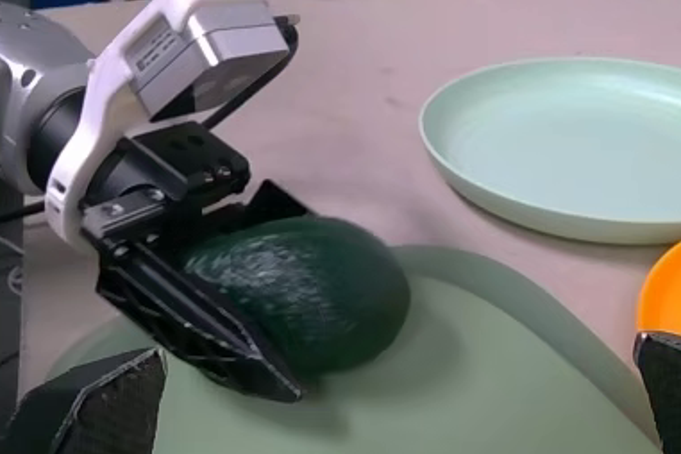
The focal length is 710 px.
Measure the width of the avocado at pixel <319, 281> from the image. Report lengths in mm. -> ~63 mm
